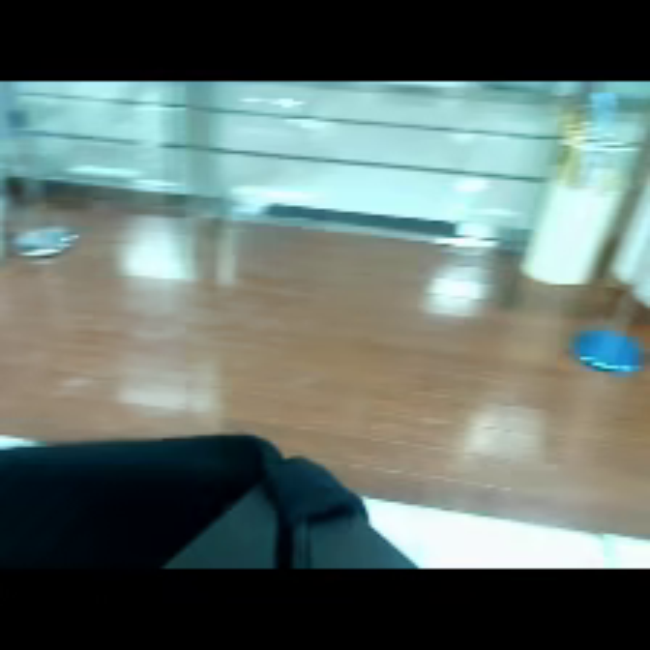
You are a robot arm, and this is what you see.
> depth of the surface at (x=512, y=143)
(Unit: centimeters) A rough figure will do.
It's about 143cm away.
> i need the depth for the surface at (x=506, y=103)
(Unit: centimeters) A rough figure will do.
138cm or so.
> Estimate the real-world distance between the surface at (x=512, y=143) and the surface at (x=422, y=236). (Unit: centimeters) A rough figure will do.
Straight line: 29cm.
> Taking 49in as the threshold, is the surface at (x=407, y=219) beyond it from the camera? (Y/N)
Y.
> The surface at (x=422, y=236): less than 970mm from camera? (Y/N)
N.
